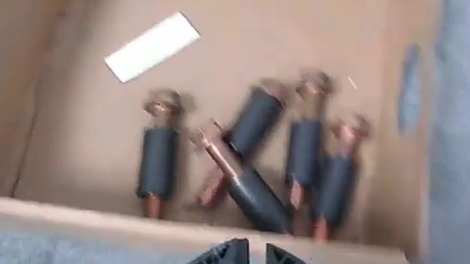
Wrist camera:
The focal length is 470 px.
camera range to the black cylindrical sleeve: 24.0 cm
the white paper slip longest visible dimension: 5.3 cm
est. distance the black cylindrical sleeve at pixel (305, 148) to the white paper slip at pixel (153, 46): 10.8 cm
